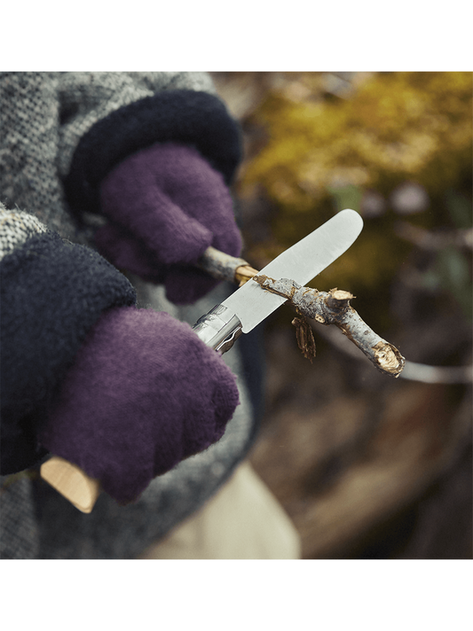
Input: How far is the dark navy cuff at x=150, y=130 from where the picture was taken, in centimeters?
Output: 31.1 centimeters
